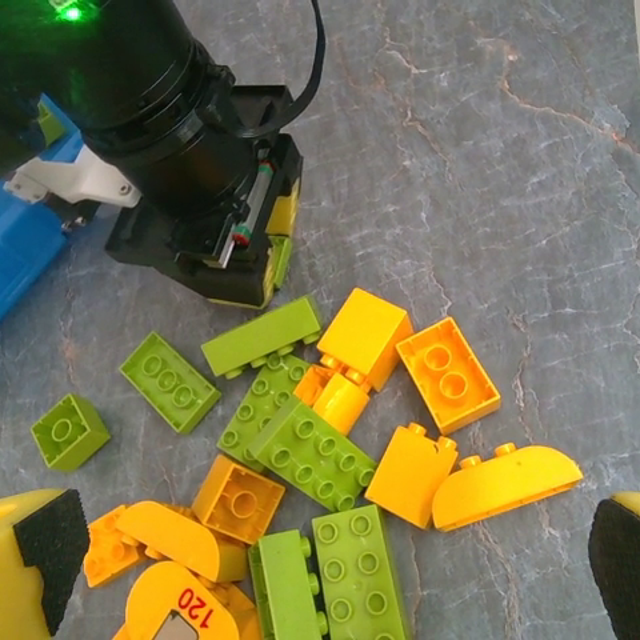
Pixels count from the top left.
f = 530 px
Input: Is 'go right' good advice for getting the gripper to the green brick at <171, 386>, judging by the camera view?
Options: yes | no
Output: no
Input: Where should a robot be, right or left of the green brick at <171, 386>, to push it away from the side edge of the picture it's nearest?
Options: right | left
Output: left
